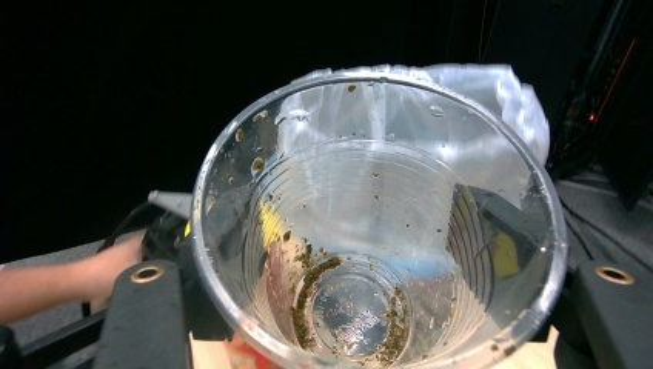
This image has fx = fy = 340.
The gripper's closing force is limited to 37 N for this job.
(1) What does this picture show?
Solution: It shows a close view into a clear plastic cup with wet, dark green and brown bits inside, held between two dark gripper jaws.
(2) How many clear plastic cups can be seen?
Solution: There is one clear plastic cup.
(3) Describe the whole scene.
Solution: A clear, ridged plastic cup fills the middle of the view, with dark bits stuck to its sides and gathered around its base. A dark gripper jaw is on each side, and a bare forearm reaches in from the left. Behind the cup are some whitish see-through material, a grey floor and a very dark background.
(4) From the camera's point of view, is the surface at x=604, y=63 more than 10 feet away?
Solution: No
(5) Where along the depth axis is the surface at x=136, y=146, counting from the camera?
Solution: 3.6 feet
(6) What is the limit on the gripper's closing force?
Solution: 37 N
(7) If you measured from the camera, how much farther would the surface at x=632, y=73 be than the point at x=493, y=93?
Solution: 4.2 feet
